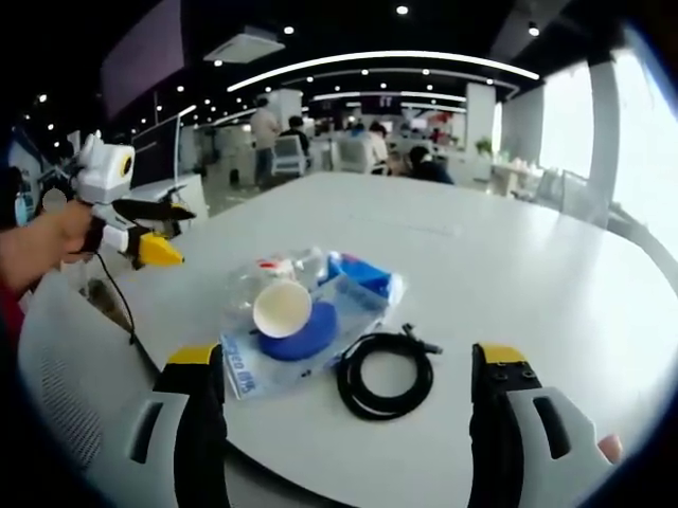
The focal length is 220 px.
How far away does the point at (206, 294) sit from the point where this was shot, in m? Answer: 0.34 m
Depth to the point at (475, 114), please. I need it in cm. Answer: 391 cm
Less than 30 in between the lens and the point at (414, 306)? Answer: yes
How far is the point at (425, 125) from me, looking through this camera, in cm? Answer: 450 cm
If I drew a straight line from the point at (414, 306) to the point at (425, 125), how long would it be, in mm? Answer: 5489 mm
